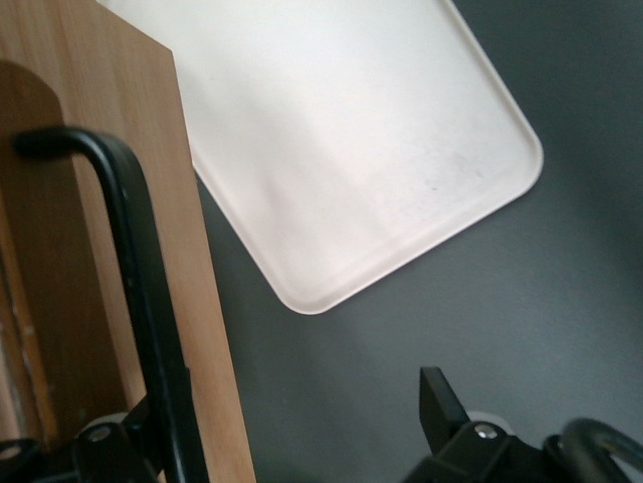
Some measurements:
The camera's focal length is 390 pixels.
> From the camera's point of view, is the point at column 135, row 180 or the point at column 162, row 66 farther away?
point at column 162, row 66
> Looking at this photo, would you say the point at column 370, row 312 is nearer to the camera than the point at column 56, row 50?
no
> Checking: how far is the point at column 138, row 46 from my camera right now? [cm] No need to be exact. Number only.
19
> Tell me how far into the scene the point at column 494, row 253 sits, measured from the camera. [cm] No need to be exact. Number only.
35
